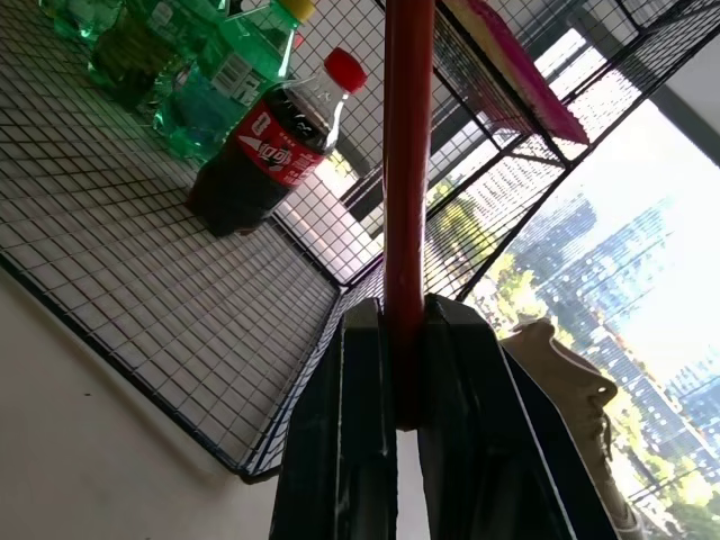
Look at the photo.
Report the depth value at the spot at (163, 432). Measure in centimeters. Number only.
18.9
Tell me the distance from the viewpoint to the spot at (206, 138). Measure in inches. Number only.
13.9
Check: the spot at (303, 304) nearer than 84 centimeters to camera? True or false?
True.
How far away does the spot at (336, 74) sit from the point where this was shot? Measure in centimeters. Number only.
28.6
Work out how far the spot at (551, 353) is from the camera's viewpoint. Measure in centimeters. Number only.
45.5
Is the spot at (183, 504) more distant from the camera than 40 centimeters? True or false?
False.
